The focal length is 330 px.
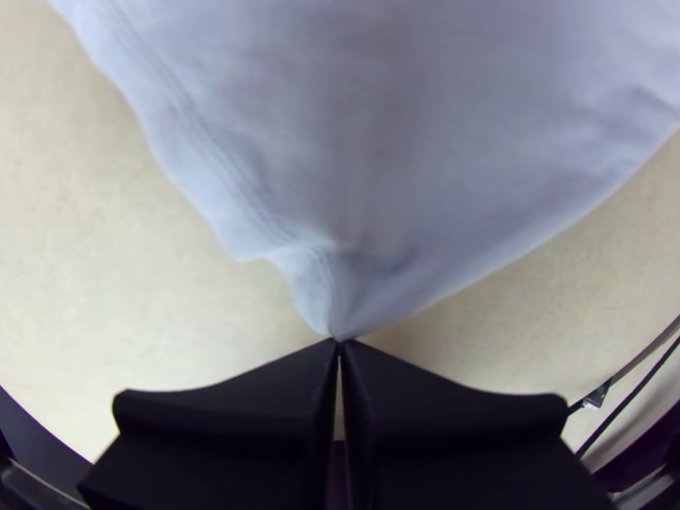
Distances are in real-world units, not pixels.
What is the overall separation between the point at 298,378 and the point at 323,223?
5.5 centimetres

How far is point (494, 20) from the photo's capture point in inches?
2.96

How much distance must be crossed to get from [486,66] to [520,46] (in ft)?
0.05

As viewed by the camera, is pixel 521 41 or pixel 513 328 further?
pixel 513 328

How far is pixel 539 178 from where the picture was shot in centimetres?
10.1

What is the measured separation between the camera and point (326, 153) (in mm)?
96

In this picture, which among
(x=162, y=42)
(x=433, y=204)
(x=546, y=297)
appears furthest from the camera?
(x=546, y=297)

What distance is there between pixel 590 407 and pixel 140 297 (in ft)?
1.11

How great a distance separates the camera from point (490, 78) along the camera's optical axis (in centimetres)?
8.6

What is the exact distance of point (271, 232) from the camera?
10.6cm

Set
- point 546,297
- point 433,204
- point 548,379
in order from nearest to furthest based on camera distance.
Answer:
point 433,204 → point 546,297 → point 548,379

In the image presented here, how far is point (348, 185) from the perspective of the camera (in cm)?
10.1

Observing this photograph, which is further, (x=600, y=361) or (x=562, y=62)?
(x=600, y=361)

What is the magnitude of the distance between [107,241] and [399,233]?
0.11m

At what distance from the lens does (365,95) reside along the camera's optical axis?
0.288 ft

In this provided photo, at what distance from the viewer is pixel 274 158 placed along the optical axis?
95 millimetres

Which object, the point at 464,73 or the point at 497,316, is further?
the point at 497,316

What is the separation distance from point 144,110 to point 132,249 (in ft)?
0.17

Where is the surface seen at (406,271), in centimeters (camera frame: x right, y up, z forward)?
(2.4, -0.6, 11.7)

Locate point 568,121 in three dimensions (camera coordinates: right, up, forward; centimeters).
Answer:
(8.3, 4.9, 9.1)

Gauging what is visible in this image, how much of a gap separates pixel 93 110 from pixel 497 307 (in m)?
0.18

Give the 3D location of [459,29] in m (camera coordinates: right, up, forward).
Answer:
(0.037, 0.070, 0.078)

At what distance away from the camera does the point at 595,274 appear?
0.13m
